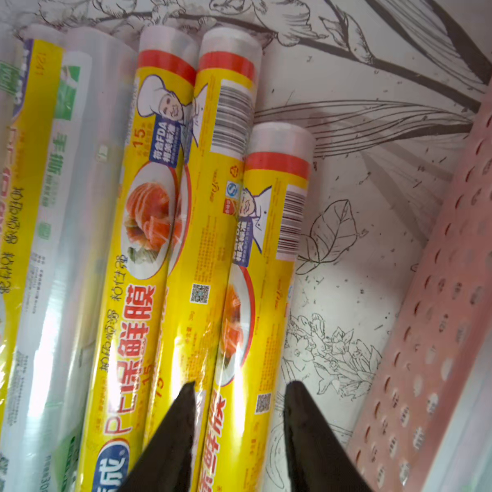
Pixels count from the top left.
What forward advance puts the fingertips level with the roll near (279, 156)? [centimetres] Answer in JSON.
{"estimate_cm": 9.4}
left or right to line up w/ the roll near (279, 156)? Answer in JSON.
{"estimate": "right"}
